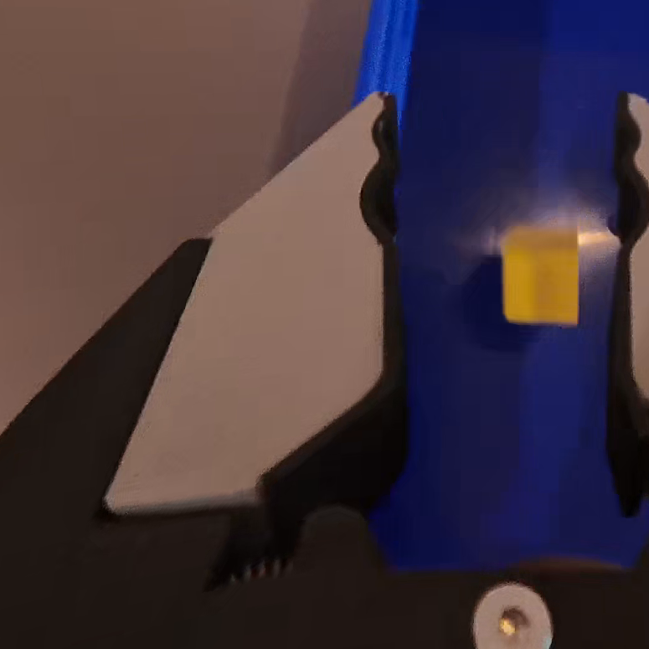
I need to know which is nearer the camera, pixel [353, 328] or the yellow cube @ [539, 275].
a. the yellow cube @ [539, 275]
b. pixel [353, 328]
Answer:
b. pixel [353, 328]
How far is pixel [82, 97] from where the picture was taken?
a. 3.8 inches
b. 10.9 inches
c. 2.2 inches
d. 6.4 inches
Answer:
b. 10.9 inches
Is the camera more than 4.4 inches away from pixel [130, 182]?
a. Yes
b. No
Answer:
a. Yes
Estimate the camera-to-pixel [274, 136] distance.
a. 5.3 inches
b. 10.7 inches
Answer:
b. 10.7 inches
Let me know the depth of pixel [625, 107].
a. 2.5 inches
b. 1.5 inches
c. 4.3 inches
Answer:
c. 4.3 inches
